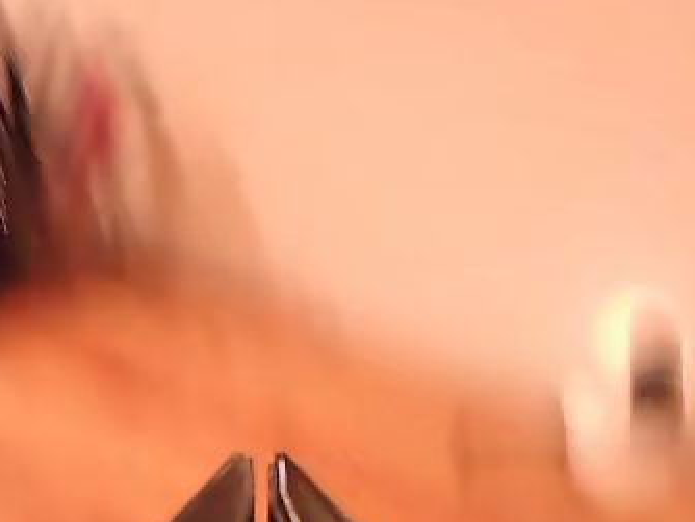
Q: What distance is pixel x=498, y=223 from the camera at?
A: About 82.4 cm.
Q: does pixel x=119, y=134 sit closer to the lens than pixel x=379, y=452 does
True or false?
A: False.
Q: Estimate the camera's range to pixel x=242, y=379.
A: About 81.0 cm.
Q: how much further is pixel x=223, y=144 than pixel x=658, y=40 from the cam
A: About 21.7 cm.
